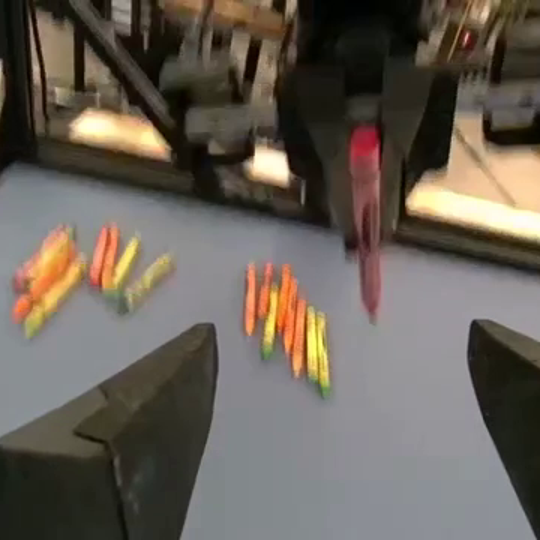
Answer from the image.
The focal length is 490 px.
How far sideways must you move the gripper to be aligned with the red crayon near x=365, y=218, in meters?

right 0.013 meters

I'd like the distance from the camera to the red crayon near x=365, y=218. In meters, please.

0.166 meters

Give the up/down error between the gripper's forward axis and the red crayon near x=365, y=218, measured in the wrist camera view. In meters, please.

up 0.013 meters

